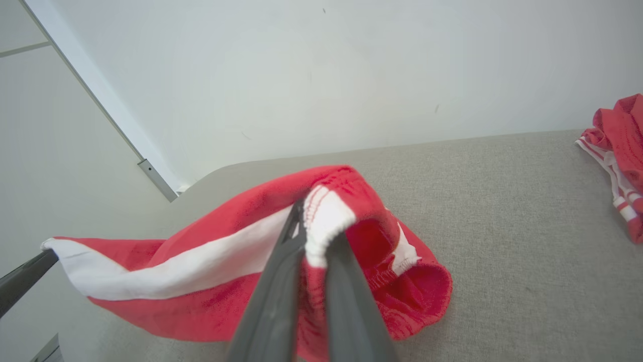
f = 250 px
### What's the distance to pixel x=204, y=90 from the camera position? A rough figure will do.
72 centimeters

### In this image, is pixel x=121, y=333 over 18 centimeters away from the camera? (Y/N)
Y

### how far is it pixel x=121, y=185 to pixel x=313, y=38
A rough figure will do.
96 centimeters

### Please determine how far apart pixel x=165, y=134 and pixel x=535, y=334 are. A rough figure will do.
112 centimeters

### I want the one farther from the camera, pixel x=165, y=134 or pixel x=313, y=38.
Pixel x=165, y=134

